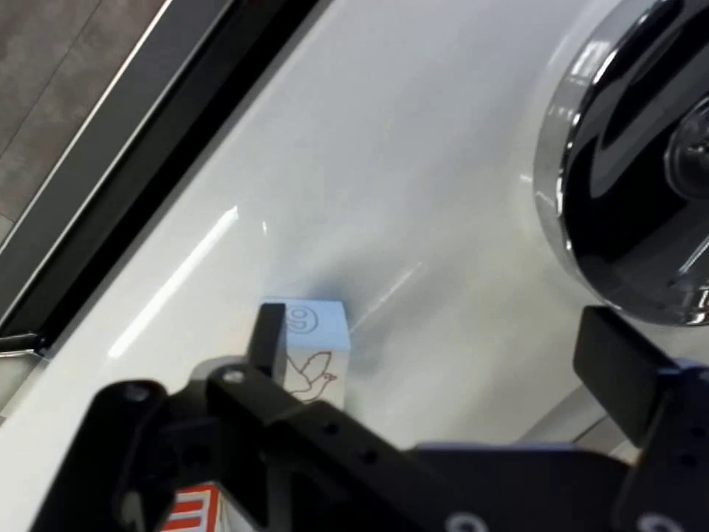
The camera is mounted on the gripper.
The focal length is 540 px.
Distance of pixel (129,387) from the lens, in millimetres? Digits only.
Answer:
104
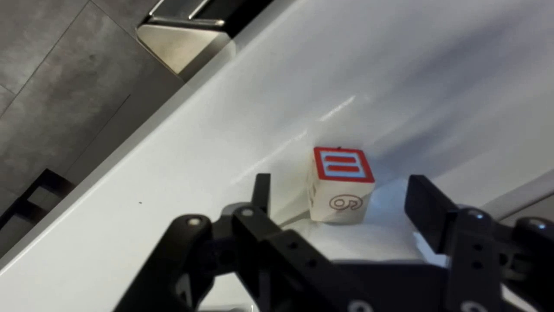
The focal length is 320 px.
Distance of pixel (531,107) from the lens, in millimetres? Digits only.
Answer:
169
